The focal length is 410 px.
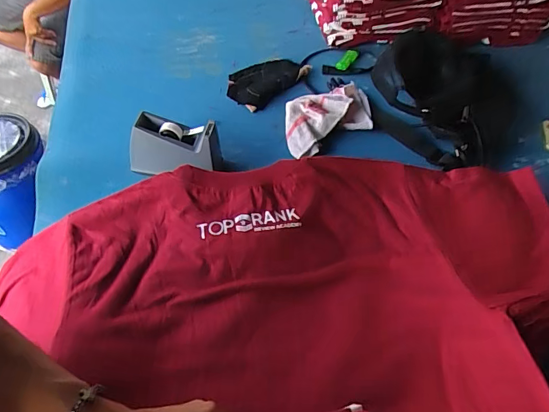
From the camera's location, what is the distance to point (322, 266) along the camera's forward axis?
50.7 cm

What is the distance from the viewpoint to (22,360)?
1.074ft

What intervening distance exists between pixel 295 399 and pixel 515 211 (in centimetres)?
37.8

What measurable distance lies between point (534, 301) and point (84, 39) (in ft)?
3.478

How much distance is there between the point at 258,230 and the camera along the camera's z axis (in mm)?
519

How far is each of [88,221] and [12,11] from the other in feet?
5.392

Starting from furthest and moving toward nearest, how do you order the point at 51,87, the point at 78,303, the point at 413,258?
the point at 51,87 > the point at 413,258 > the point at 78,303

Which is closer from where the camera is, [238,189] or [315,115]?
[238,189]

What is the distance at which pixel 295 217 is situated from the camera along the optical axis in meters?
0.530

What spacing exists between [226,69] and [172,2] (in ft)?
1.073

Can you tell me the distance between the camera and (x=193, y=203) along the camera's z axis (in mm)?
531

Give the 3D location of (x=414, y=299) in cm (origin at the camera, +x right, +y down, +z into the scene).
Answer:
(16.3, 10.9, 48.2)

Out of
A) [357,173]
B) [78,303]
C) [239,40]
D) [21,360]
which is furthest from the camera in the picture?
[239,40]

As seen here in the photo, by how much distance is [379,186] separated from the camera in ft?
1.867

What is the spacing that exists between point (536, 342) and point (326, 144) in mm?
410

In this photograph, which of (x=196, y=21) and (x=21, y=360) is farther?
(x=196, y=21)

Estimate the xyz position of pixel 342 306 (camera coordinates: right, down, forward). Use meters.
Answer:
(0.079, 0.118, 0.481)

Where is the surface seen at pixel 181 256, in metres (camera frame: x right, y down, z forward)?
(-0.115, 0.062, 0.506)

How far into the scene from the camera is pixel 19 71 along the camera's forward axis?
217.1 centimetres

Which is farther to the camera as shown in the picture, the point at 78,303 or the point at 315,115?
the point at 315,115

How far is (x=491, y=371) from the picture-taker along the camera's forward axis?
427 mm

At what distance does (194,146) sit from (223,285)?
0.737 feet

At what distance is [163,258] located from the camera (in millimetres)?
502
